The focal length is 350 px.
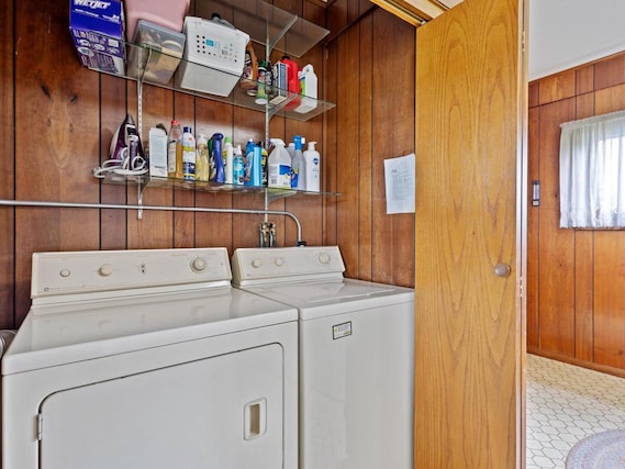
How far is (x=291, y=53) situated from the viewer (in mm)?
2037

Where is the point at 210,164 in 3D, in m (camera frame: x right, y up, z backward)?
(-0.47, 0.32, -1.59)

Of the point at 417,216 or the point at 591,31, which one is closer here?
the point at 417,216

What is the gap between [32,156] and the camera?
4.33ft

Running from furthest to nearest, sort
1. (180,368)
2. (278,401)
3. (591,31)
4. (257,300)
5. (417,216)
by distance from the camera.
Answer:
(591,31), (417,216), (257,300), (278,401), (180,368)

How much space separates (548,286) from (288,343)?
3.17m

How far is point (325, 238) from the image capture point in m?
2.14

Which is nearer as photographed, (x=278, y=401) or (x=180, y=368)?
(x=180, y=368)

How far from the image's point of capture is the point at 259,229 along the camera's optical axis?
6.23ft

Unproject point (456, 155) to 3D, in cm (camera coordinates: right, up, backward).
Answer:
(56, 31, -138)

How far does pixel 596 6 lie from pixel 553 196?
1569 millimetres

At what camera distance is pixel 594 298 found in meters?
3.01

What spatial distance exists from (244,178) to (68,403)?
1.14 m

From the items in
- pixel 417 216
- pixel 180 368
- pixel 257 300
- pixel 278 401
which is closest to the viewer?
pixel 180 368

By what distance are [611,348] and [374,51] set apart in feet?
10.0

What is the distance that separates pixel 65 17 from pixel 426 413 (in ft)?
7.20

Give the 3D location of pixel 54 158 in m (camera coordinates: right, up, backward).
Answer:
(-1.02, 0.30, -1.36)

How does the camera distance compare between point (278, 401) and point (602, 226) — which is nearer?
point (278, 401)

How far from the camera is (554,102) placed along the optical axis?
10.6ft

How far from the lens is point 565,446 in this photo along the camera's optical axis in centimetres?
194

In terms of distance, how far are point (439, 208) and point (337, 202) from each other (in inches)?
28.7

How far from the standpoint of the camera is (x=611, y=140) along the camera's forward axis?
283cm

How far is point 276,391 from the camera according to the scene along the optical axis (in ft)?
3.51
